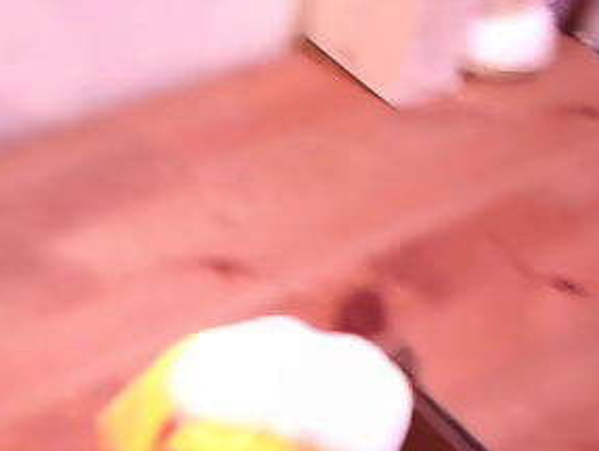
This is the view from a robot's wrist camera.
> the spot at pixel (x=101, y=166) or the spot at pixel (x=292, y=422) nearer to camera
The spot at pixel (x=292, y=422) is the nearer one.
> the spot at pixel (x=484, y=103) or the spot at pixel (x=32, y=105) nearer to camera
The spot at pixel (x=32, y=105) is the nearer one.
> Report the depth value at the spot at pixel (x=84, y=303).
The spot at pixel (x=84, y=303) sits about 17.4 inches away.
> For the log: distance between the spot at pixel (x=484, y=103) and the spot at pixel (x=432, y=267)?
My estimate is 6.5 inches.
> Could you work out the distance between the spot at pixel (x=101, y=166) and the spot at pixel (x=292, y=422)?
Best guess: 17.3 inches.
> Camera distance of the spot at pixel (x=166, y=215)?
Approximately 19.5 inches.
